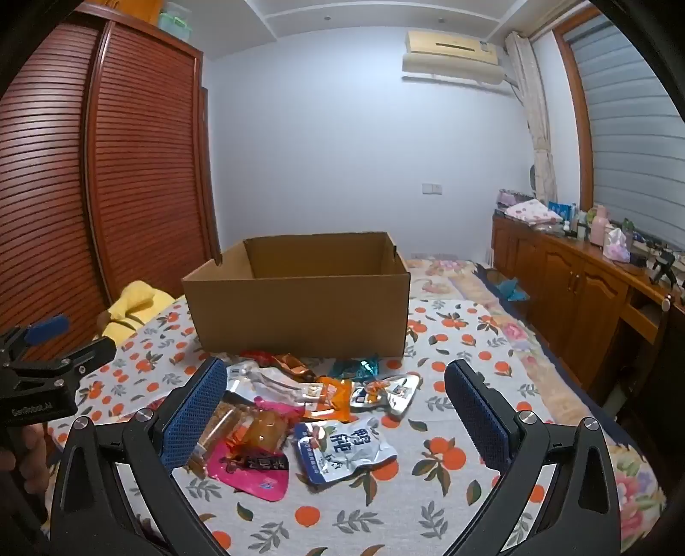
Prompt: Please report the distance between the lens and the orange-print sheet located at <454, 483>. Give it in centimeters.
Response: 16.5

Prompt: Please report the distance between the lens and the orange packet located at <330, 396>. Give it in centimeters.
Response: 27.4

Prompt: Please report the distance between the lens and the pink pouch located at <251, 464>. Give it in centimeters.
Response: 19.5

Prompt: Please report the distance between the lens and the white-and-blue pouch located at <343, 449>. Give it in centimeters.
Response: 20.5

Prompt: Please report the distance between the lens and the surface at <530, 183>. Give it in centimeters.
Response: 180.2

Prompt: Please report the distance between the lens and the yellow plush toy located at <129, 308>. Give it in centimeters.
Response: 60.9

